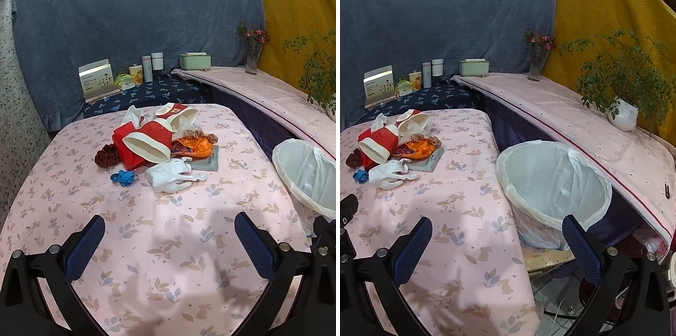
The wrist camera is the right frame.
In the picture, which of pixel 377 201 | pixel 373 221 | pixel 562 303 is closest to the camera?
pixel 373 221

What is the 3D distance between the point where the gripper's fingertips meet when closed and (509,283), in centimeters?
12.1

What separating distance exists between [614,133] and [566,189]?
354 mm

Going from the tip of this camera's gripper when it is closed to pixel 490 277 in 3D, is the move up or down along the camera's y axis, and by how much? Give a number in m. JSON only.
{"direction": "down", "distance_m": 0.104}

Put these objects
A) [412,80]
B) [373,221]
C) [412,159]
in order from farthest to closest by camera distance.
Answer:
[412,80]
[412,159]
[373,221]

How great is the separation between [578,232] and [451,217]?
8.17 inches

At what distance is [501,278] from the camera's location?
0.580 ft

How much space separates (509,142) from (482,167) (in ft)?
1.993

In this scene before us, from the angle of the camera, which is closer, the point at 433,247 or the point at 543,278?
the point at 433,247

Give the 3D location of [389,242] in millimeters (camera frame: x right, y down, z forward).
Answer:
(-182, 115, 179)

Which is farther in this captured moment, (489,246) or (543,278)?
(543,278)

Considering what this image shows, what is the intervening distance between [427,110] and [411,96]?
7.97 inches

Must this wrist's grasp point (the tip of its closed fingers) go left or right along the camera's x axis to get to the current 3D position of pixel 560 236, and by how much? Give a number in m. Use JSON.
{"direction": "right", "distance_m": 0.111}

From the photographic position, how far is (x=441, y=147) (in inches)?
13.97

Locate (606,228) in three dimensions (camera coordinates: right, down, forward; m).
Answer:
(0.418, 0.248, 0.547)

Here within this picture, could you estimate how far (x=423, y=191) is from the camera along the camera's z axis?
0.265 meters

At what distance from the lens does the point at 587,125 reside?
531 mm

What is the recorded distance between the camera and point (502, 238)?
0.224 metres

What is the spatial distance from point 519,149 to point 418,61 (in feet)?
3.283

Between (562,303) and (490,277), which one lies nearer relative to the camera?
(490,277)

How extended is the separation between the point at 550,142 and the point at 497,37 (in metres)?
1.054

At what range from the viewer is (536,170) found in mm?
462

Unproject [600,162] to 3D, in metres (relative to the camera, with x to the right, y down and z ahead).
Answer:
(0.241, -0.015, 0.368)

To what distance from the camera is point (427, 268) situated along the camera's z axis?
0.551ft

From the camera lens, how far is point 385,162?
257mm

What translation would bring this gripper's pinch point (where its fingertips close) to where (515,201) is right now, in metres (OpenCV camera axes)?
(0.019, 0.014, 0.136)

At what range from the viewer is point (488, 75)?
1006 mm
